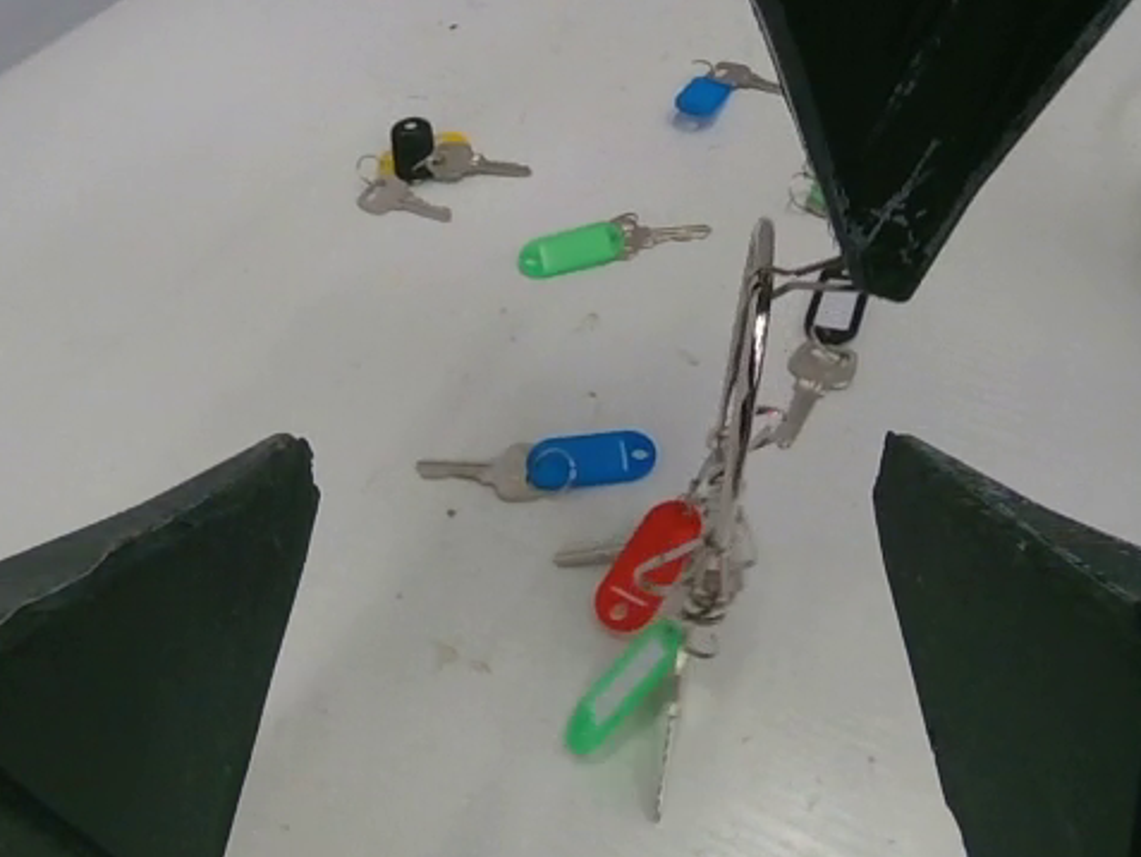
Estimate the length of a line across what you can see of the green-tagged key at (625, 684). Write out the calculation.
True span ≈ 4.8 cm
Edges: (568, 744), (681, 627)
Span in pixels = √((681 − 568)² + (744 − 627)²) = 163 px
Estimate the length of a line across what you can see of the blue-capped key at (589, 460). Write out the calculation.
True span ≈ 4.9 cm
Edges: (526, 467), (657, 453)
Span in pixels = √((657 − 526)² + (467 − 453)²) = 132 px
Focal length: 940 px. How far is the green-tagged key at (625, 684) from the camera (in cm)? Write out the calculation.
Distance from the camera = focal length × true span / span in pixels = 940 × 4.8 / 163 = 27.7 cm
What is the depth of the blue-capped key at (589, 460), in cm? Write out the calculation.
Distance from the camera = focal length × true span / span in pixels = 940 × 4.9 / 132 = 34.9 cm
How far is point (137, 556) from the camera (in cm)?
9.5
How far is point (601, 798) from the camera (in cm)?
27.2
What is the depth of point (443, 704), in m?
0.30
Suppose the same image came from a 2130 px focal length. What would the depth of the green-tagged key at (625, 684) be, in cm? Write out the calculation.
Distance from the camera = focal length × true span / span in pixels = 2130 × 4.8 / 163 = 62.7 cm
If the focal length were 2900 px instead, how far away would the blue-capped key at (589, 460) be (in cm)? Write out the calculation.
Distance from the camera = focal length × true span / span in pixels = 2900 × 4.9 / 132 = 107.7 cm
